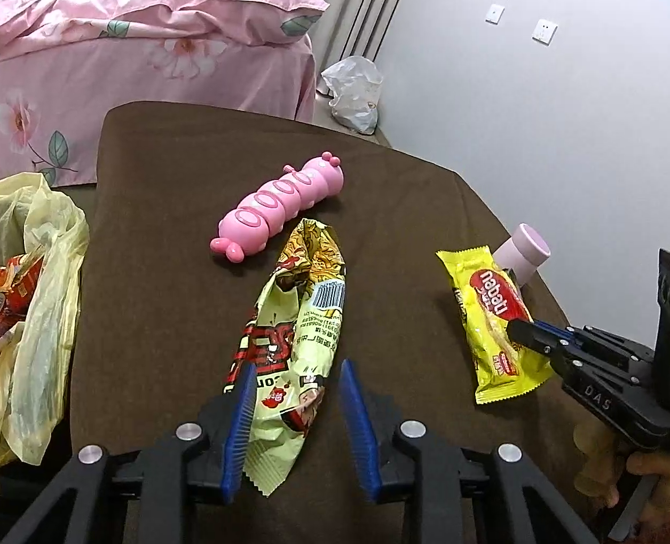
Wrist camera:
* **3D dist the brown tabletop at (172, 250) to the pink caterpillar toy at (279, 207):** 3 inches.
* **nearer item, the pink caterpillar toy at (279, 207) vs the brown tabletop at (172, 250):** The brown tabletop.
* **depth of the spot at pixel (142, 304):** 6 inches.
